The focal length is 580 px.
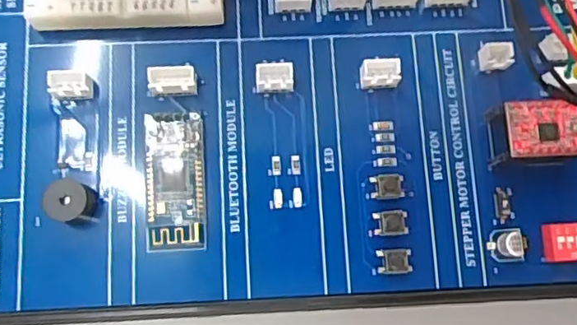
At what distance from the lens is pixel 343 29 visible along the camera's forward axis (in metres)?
0.174

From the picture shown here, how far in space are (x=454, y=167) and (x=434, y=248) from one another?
0.024 metres

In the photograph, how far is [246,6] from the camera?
175 mm

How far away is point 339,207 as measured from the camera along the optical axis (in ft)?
0.539

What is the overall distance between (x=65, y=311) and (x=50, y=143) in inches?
1.83

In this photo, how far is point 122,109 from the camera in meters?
0.167

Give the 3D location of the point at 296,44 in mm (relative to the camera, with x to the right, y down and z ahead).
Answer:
(2, -35, 173)

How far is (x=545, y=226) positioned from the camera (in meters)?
0.162

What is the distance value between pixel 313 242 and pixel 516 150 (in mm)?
60

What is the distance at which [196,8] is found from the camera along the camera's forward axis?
6.43 inches

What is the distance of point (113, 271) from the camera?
6.24 inches

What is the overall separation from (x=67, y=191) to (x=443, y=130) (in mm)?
106

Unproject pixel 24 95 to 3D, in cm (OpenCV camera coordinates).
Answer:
(-7.6, -1.9, 16.6)

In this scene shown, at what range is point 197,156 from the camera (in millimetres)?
162

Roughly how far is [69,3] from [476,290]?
0.453 ft

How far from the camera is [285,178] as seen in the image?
165 mm

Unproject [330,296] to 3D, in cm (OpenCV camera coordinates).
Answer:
(1.2, 3.6, 15.8)

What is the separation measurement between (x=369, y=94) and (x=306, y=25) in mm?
28
